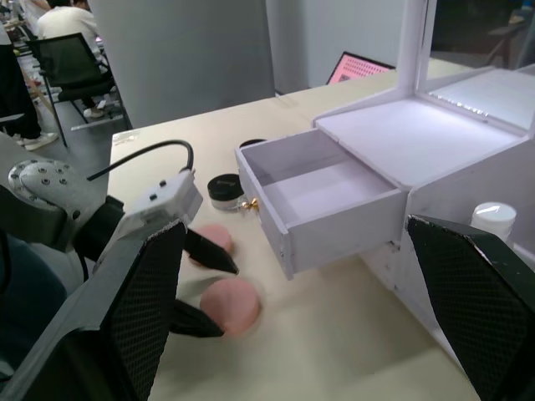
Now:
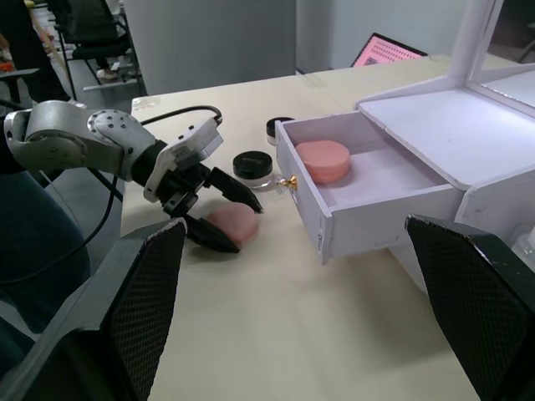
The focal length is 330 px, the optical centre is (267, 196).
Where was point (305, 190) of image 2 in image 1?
[264, 210]
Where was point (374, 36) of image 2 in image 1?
[344, 54]
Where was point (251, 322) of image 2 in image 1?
[228, 340]
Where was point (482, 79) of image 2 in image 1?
[429, 88]
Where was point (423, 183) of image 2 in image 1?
[379, 190]
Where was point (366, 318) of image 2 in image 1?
[339, 324]
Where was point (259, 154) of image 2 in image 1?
[232, 177]
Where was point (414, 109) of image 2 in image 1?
[366, 121]
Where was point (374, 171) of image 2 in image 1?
[335, 183]
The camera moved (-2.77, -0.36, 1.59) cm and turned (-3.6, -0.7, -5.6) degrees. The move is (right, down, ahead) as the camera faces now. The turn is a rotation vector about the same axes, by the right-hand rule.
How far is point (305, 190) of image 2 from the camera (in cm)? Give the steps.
Match in image 1: (264, 210)
Lens distortion: small
Without the rotation = (264, 210) rotated by (3.6, 0.7, 5.6) degrees = (268, 189)
Disparity in x = 268 − 305 = -37 px
Pixels from centre = 268 − 267 = 1 px
Depth = (focal length × move right − pixels from centre × move ahead) / disparity = (330 × (-2.77) − 1 × 1.59) / (-37) = (-914.1 − 1.59) / (-37) = -915.69 / (-37) = 24.7 cm
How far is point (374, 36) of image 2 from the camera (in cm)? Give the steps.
Match in image 1: (344, 54)
Lens distortion: small
Without the rotation = (344, 54) rotated by (3.6, 0.7, 5.6) degrees = (366, 37)
Disparity in x = 366 − 374 = -8 px, too small to triangulate
Depth ≈ 122.5 cm
